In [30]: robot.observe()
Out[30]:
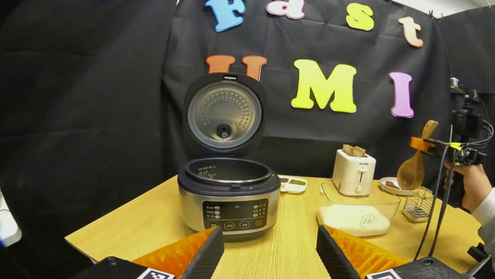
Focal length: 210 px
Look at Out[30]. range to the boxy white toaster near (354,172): 63 centimetres
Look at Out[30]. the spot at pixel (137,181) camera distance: 92 centimetres
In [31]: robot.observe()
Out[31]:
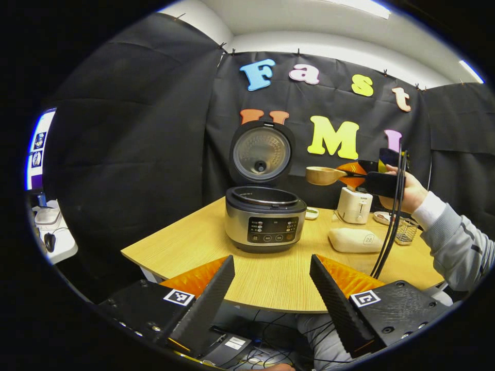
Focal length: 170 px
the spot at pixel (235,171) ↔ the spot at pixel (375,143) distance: 96 centimetres
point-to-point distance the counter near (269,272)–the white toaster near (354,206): 52 centimetres
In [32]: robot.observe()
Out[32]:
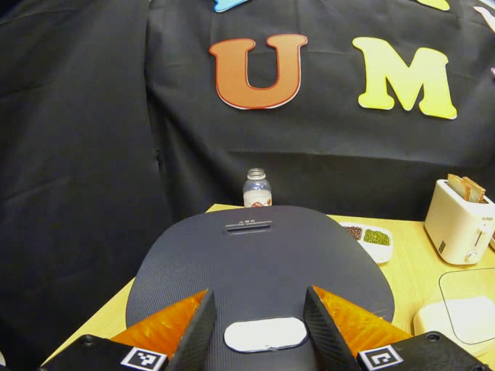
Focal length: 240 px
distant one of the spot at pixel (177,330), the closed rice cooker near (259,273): the closed rice cooker near (259,273)
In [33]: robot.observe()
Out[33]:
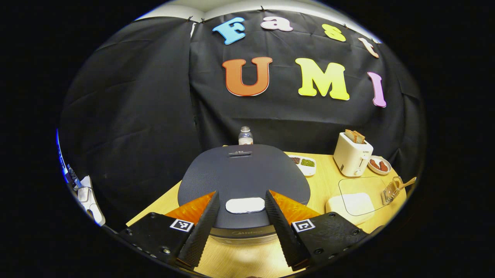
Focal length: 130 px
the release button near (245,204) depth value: 13 centimetres
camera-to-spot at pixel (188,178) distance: 19 centimetres
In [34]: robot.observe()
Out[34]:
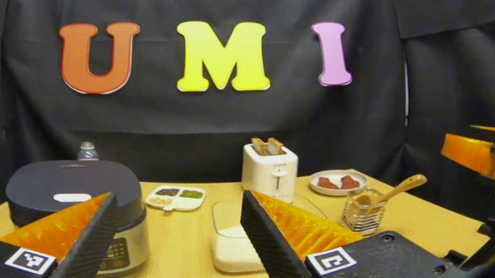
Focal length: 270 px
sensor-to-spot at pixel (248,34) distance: 93 centimetres
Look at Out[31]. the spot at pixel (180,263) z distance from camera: 32 centimetres
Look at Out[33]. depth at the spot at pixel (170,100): 64 centimetres
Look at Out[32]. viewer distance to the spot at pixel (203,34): 64 centimetres
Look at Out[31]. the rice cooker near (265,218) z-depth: 36 centimetres
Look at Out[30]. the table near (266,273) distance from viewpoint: 28 centimetres
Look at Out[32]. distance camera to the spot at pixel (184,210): 89 centimetres
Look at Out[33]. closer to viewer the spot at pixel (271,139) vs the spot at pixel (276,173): the spot at pixel (276,173)
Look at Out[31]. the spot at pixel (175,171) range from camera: 94 centimetres
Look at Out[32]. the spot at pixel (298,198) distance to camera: 72 centimetres
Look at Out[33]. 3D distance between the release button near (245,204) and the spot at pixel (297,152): 67 centimetres
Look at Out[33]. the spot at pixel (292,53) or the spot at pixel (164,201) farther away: the spot at pixel (292,53)
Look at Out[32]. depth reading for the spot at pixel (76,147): 57 centimetres
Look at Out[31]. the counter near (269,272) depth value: 32 centimetres
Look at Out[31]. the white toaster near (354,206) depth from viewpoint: 60 centimetres
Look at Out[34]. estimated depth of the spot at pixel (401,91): 99 centimetres
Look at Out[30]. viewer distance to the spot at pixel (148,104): 95 centimetres
